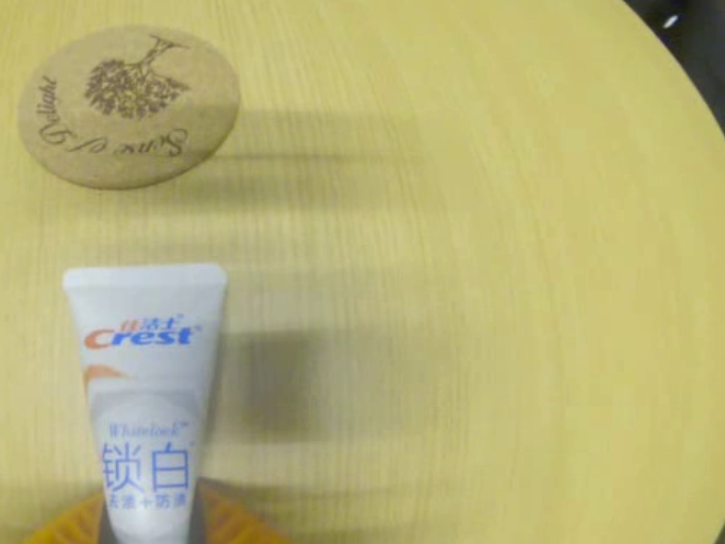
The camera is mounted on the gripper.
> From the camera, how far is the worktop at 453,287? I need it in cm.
17.4
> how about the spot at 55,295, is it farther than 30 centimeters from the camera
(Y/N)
N
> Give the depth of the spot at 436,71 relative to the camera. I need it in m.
0.210
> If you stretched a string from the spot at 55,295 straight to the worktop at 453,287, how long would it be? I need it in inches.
5.5
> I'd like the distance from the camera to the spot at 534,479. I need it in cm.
17.2
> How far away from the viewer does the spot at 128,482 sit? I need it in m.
0.096
